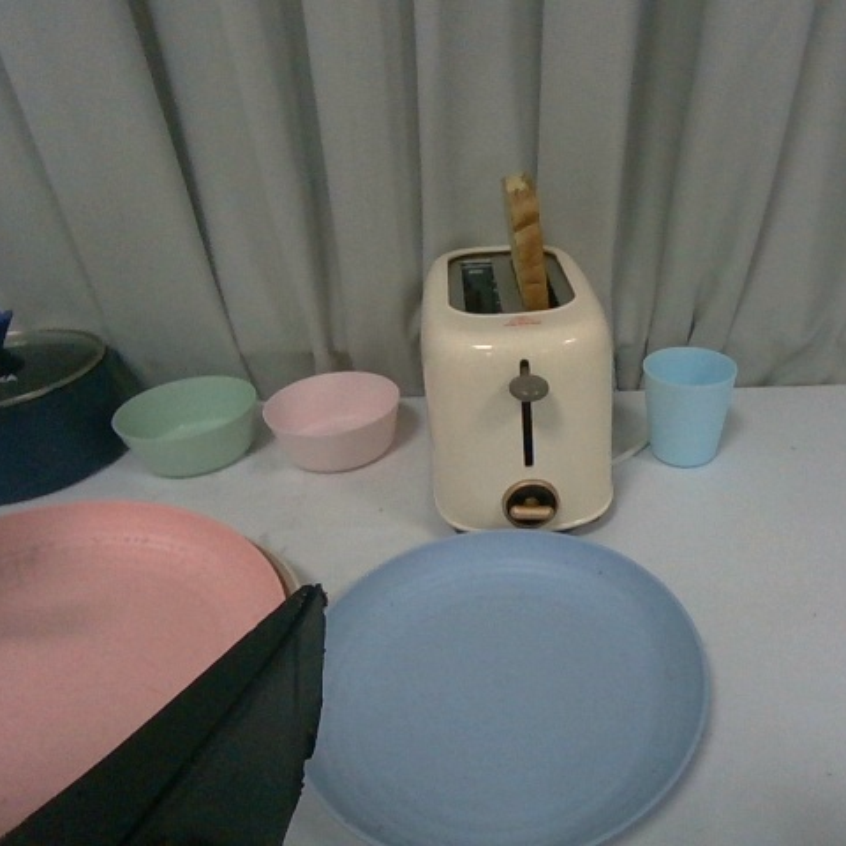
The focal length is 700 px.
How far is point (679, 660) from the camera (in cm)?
39.7
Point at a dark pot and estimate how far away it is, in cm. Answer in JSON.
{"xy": [41, 397], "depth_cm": 56.3}
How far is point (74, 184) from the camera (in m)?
0.58
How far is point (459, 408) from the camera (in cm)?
46.0
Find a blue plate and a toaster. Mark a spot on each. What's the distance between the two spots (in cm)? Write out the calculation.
Blue plate: at (515, 686), depth ≈ 39.9 cm
Toaster: at (515, 378), depth ≈ 44.3 cm
Difference across the image ≈ 17.9 cm
Depth difference = 44.3 - 39.9 = 4.4 cm
Total distance = √(difference across the image² + depth difference²) = √(17.9² + 4.4²) = 18.4 cm
